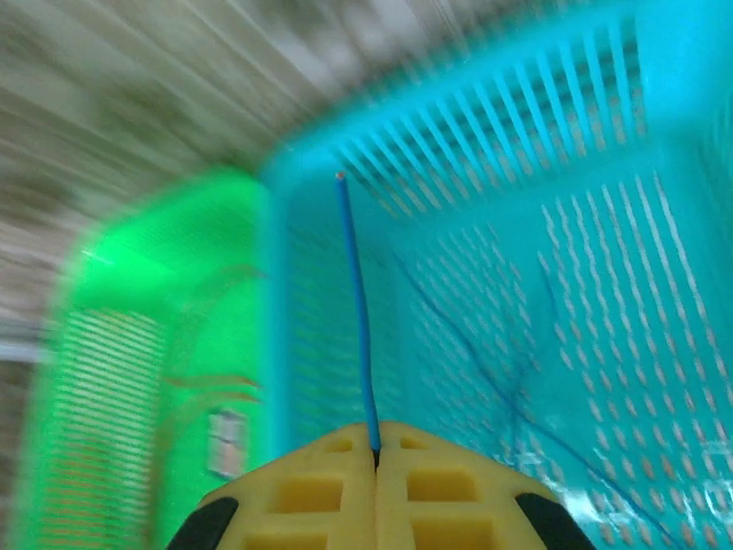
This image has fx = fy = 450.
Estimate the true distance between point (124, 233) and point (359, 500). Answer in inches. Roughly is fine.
around 15 inches
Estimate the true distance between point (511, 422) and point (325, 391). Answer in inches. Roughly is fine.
around 4 inches
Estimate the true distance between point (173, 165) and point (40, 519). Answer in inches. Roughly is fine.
around 12 inches
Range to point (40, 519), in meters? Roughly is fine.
around 0.35 meters
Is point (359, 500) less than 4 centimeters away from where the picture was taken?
no
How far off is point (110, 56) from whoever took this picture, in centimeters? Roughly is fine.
around 24 centimeters
